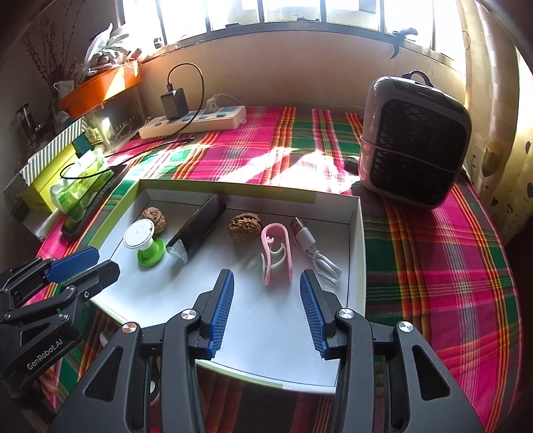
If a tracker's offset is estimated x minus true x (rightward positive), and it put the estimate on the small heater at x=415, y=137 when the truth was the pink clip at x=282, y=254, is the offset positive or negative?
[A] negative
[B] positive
[B] positive
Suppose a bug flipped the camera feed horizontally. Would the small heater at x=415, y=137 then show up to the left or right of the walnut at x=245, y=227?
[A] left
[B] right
[A] left
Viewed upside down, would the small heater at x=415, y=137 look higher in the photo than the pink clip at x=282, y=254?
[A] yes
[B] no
[B] no
